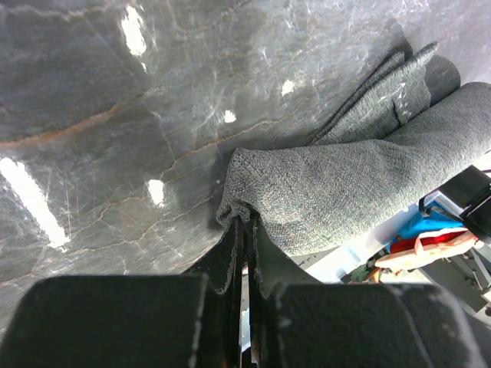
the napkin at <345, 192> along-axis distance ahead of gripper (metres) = 0.01
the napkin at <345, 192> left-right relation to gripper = right
